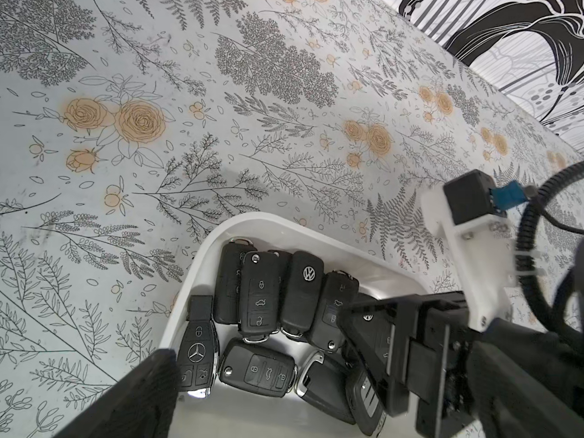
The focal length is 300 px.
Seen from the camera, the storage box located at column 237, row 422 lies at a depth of 10 in.
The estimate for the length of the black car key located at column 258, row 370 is 3 in.
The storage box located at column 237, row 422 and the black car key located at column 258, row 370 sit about 2 in from each other.
